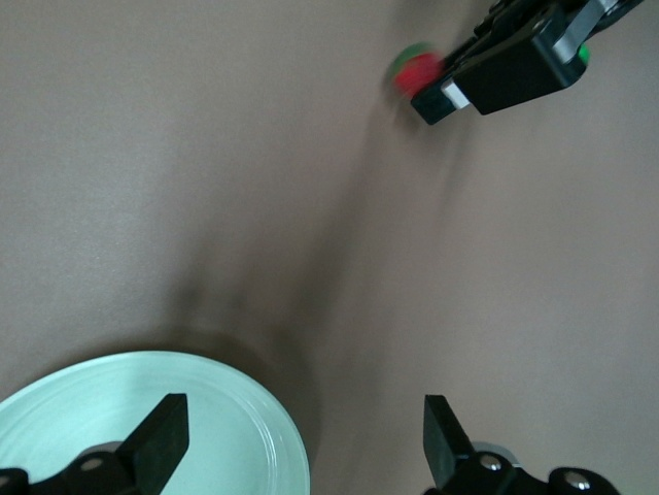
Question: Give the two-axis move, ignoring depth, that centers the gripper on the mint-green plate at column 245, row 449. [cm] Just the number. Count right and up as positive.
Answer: (-4.7, -7.4)

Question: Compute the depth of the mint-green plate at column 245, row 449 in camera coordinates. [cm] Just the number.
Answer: 25.9

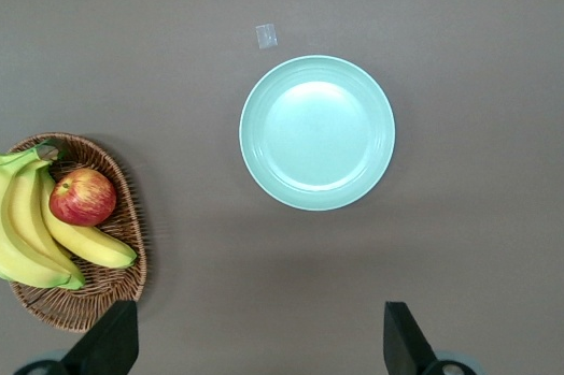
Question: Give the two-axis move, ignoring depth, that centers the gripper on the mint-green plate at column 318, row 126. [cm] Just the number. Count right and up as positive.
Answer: (4.8, 6.3)

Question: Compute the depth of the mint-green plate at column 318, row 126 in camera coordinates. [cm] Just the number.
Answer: 54.6

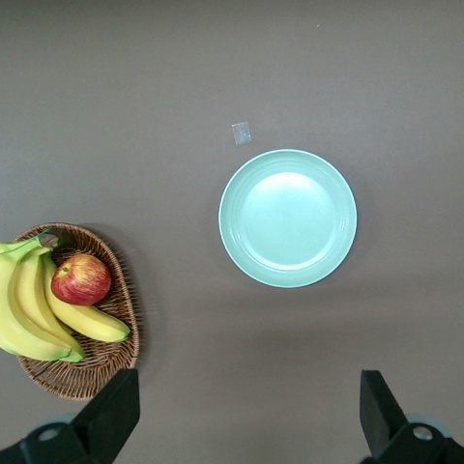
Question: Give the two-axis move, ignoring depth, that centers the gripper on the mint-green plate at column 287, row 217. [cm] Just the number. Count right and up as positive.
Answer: (2.9, 5.6)

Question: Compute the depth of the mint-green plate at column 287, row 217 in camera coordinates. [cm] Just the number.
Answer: 55.2

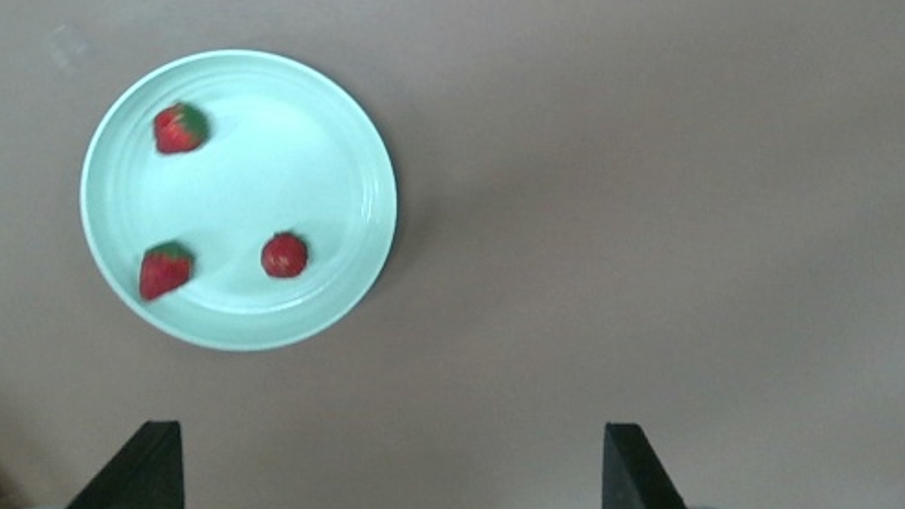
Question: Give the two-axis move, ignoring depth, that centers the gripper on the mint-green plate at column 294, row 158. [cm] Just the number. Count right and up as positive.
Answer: (-8.8, 4.1)

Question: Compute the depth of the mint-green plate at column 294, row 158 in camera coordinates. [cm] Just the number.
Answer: 47.4

